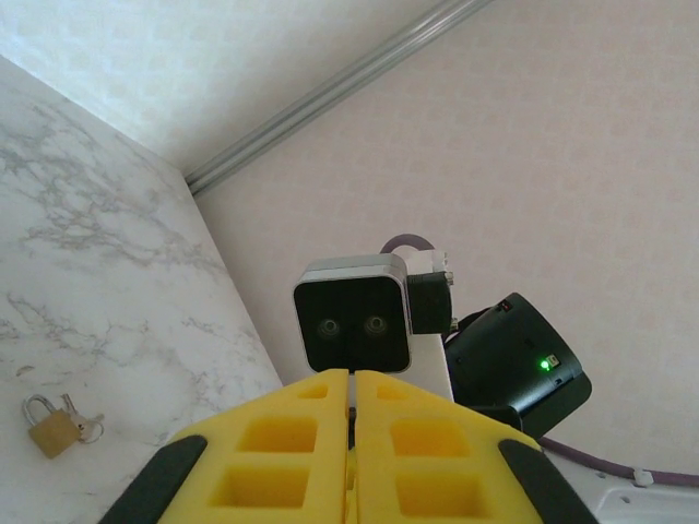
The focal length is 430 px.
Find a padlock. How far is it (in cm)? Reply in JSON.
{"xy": [55, 433], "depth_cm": 27.9}
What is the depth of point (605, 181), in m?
0.681
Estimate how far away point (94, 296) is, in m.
0.401
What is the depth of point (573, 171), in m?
0.696
